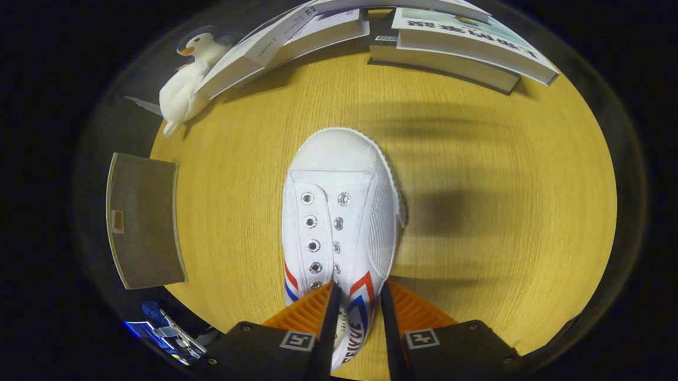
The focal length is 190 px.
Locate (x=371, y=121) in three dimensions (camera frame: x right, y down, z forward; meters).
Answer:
(0.029, -0.075, 0.171)

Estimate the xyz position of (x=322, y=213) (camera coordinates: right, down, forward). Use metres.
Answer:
(-0.012, 0.018, 0.137)

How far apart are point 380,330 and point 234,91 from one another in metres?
0.428

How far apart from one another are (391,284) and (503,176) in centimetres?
14.6

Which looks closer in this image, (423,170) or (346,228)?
(346,228)

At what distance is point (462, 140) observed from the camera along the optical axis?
0.143m

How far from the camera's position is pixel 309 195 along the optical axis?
14.0 centimetres

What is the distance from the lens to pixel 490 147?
0.133 m

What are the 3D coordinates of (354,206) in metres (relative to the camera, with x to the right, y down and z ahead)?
(0.010, 0.012, 0.128)

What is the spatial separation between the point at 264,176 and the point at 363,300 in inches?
6.85

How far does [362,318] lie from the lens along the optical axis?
119 mm

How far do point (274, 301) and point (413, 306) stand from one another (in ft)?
0.597

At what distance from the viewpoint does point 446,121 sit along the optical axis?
0.485 feet

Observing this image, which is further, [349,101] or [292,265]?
[349,101]

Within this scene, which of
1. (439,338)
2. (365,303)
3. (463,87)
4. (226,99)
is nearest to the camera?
(439,338)

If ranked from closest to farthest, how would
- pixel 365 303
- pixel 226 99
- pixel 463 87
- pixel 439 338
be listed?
1. pixel 439 338
2. pixel 365 303
3. pixel 463 87
4. pixel 226 99

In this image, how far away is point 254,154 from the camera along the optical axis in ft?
0.709

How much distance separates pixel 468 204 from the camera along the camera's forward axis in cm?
14.0

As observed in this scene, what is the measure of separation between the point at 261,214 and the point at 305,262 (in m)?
0.098

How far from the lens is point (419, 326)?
0.225 feet

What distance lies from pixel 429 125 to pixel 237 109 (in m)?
0.262

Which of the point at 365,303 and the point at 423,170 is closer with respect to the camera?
the point at 365,303

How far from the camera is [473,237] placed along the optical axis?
5.35 inches
